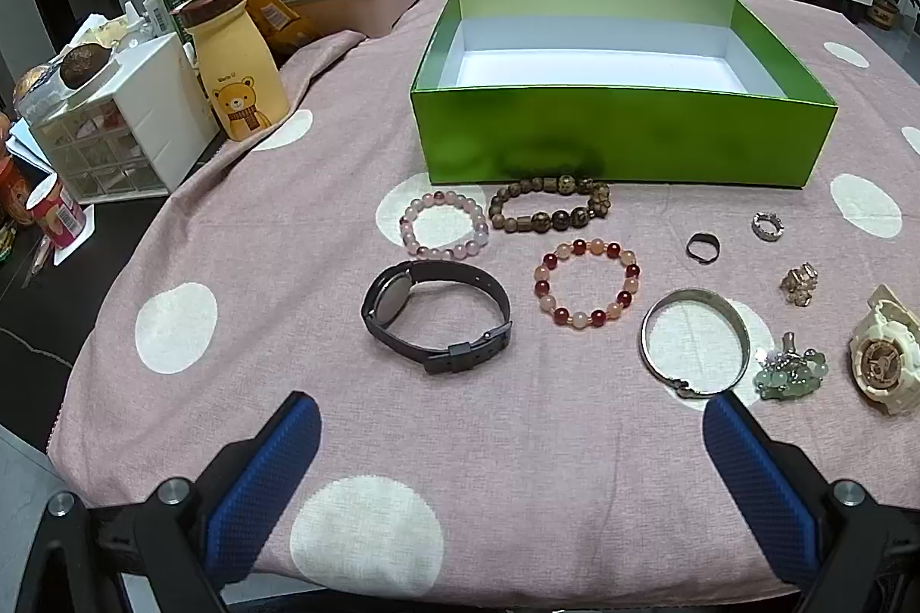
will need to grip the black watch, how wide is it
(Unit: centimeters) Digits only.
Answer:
6.9
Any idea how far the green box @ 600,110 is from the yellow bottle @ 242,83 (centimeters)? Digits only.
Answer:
30.1
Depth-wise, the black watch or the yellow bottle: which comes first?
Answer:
black watch
